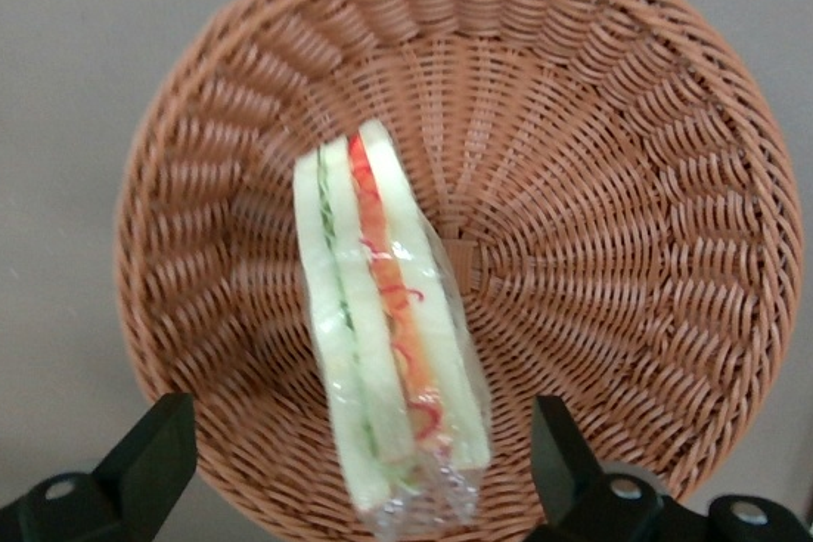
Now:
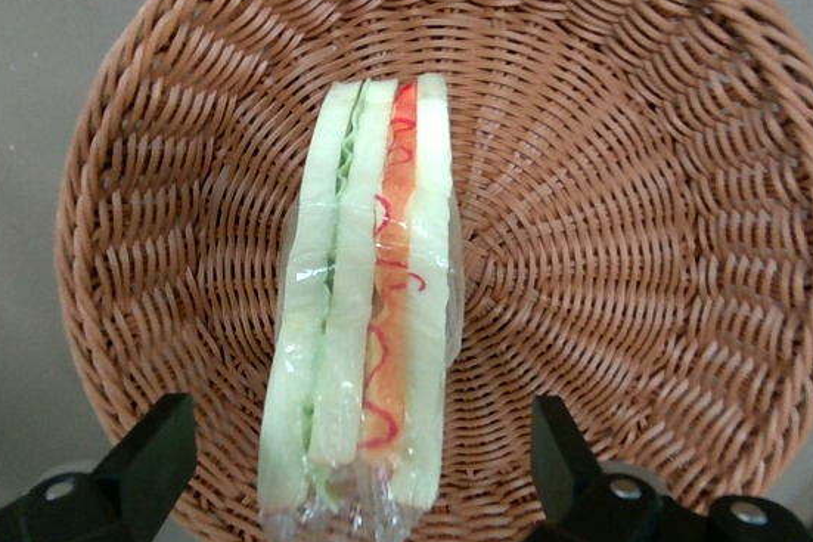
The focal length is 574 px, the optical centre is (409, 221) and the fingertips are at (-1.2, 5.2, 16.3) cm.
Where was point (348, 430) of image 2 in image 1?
[402, 431]
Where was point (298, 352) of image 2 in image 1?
[344, 386]
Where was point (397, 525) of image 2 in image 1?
[464, 485]
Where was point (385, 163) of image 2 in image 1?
[359, 210]
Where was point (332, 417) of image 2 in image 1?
[387, 425]
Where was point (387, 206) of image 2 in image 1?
[371, 245]
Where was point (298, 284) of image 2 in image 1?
[326, 334]
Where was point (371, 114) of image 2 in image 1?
[334, 174]
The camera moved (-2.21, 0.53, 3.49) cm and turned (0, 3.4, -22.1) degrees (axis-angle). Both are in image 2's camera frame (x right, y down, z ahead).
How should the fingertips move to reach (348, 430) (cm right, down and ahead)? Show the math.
In image 1: (402, 431)
Lens distortion: small
Without the rotation = (402, 431) rotated by (0, -3.4, 22.1) degrees = (290, 408)
Disparity in x = 290 - 348 = -58 px
Pixels from centre = 290 - 409 = -119 px
Depth = (focal length * move right - pixels from centre * move ahead) / disparity = (574 * (-2.21) - (-119) * 3.49) / (-58) = (-1268.54 - (-415.31)) / (-58) = -853.23 / (-58) = 14.7 cm
Right of the camera = (x - centre x) * depth / focal length = (348 - 409) * 14.7 / 574 = -1.6 cm
Down from the camera = (y - centre y) * depth / focal length = (430 - 221) * 14.7 / 574 = 5.4 cm
Offset = (right, down, depth) - fingertips = (-1.6, 5.4, 14.7) - (-1.2, 5.2, 16.3) = (-0.4, 0.2, -1.6) cm
Between the fingers? yes
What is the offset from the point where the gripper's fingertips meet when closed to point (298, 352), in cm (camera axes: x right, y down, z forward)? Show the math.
In image 1: (344, 386)
Lens distortion: small
Without the rotation = (344, 386) rotated by (0, -3.4, 22.1) degrees = (252, 344)
Disparity in x = 252 - 298 = -46 px
Pixels from centre = 252 - 409 = -157 px
Depth = (focal length * move right - pixels from centre * move ahead) / disparity = (574 * (-2.21) - (-157) * 3.49) / (-46) = (-1268.54 - (-547.93)) / (-46) = -720.61 / (-46) = 15.7 cm
Right of the camera = (x - centre x) * depth / focal length = (298 - 409) * 15.7 / 574 = -3.0 cm
Down from the camera = (y - centre y) * depth / focal length = (352 - 221) * 15.7 / 574 = 3.6 cm
Offset = (right, down, depth) - fingertips = (-3.0, 3.6, 15.7) - (-1.2, 5.2, 16.3) = (-1.8, -1.6, -0.6) cm
Between the fingers? maybe
